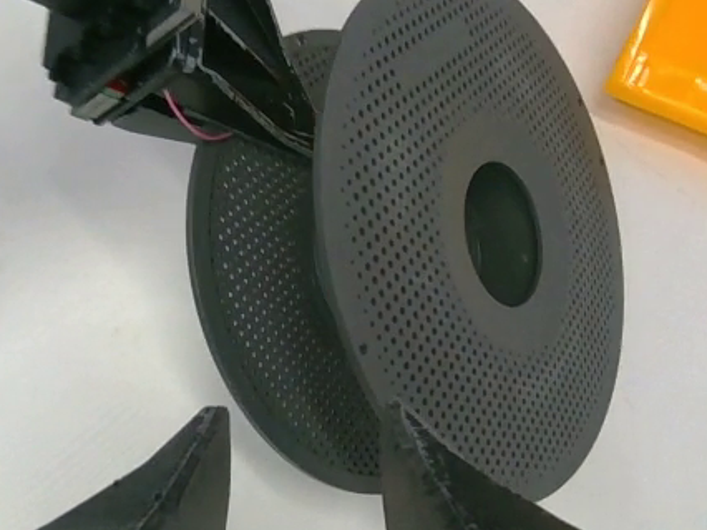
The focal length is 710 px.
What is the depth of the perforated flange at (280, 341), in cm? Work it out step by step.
Real span ~ 13.0 cm
Endpoints: (228, 142), (316, 476)
Span in the image = sqrt((316 - 228)**2 + (476 - 142)**2) = 345 px
Distance = focal length * real span / span in the image = 710 * 13.0 / 345 = 26.8 cm
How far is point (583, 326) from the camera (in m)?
0.294
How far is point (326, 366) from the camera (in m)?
0.282
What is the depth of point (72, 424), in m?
0.347
